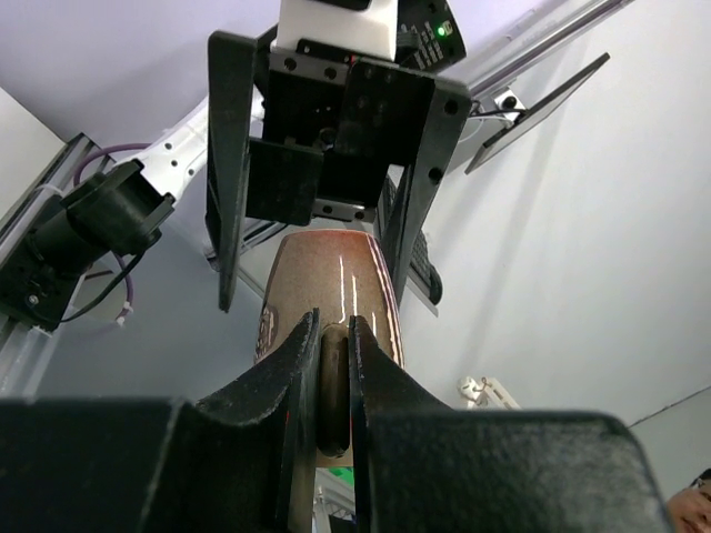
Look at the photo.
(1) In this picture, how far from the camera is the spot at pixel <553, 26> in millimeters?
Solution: 741 millimeters.
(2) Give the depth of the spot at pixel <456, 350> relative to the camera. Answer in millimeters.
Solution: 1337 millimeters.
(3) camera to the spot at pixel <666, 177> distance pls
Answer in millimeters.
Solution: 1085 millimeters.
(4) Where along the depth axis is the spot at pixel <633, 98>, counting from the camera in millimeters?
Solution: 931 millimeters.
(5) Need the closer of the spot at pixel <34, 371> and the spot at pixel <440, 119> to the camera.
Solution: The spot at pixel <440, 119>.
